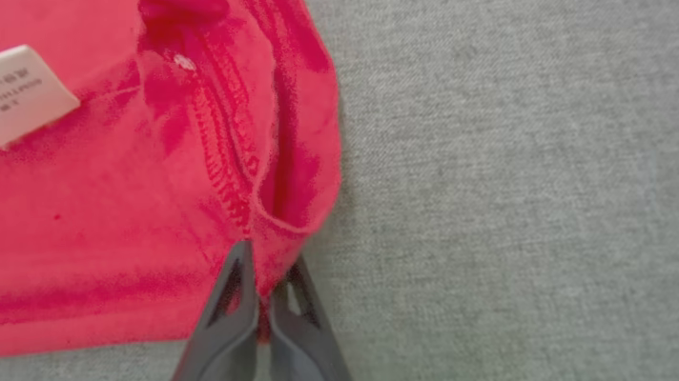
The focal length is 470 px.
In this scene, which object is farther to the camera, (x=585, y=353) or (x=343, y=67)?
(x=343, y=67)

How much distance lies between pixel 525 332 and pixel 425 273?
0.076 feet

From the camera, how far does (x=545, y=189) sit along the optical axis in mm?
118

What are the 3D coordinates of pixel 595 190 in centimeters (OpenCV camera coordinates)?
(5.8, 0.0, 11.7)

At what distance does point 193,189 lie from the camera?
0.116 m

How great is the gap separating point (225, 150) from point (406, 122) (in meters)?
0.048

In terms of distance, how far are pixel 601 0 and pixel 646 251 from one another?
0.070 meters

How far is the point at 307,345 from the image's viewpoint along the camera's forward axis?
0.246 feet

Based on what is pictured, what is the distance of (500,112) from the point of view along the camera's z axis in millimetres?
126

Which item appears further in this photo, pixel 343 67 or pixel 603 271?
pixel 343 67

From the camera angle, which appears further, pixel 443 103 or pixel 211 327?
pixel 443 103

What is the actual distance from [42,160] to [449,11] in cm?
12.8

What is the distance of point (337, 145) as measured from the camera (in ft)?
0.406

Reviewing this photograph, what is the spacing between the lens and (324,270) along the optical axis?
115mm

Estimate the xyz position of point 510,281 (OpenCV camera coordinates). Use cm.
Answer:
(3.7, 2.0, 11.1)

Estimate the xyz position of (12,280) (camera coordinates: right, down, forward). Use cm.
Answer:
(-8.9, 2.5, 11.7)

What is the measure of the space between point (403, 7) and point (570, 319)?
3.71 inches

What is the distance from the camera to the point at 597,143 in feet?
0.397

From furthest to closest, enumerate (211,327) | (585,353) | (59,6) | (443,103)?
(59,6) → (443,103) → (585,353) → (211,327)

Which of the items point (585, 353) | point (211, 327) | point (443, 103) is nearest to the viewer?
point (211, 327)

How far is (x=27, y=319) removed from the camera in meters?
0.118

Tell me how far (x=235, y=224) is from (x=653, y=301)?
0.090 meters

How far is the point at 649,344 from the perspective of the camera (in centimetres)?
10.2
